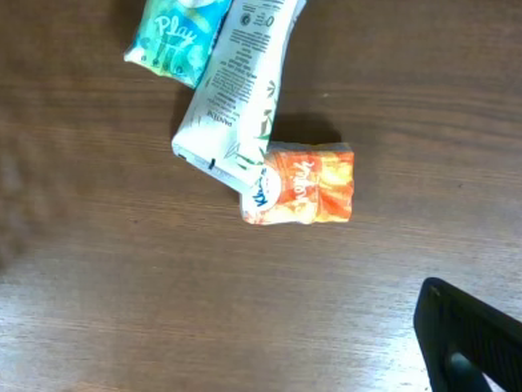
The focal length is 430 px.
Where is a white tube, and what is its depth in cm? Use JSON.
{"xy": [256, 59], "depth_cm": 25.6}
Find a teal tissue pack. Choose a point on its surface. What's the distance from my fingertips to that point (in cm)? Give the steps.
Where the fingertips would meet: pixel (202, 306), depth: about 9.5 cm
Teal tissue pack: pixel (181, 30), depth: about 26.9 cm
Ahead = object depth - fingertip depth = 26.9 - 9.5 = 17.4 cm
Right of the fingertips: about -1.4 cm
Down from the fingertips: about -11.0 cm
Total distance = sqrt(ahead^2 + right^2 + down^2) = sqrt(17.4^2 + (-1.4)^2 + (-11.0)^2) = 20.6 cm
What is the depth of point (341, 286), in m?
0.33
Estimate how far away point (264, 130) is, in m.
0.27
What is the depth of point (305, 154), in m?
0.28
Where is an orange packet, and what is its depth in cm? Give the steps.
Location: (301, 186)
Opposite edges: (262, 184), (353, 184)
Apparent span = 353 - 262 = 91 px
True span: about 6.0 cm
Distance from the camera = focal length * true span / apparent span = 430 * 6.0 / 91 = 28.4 cm
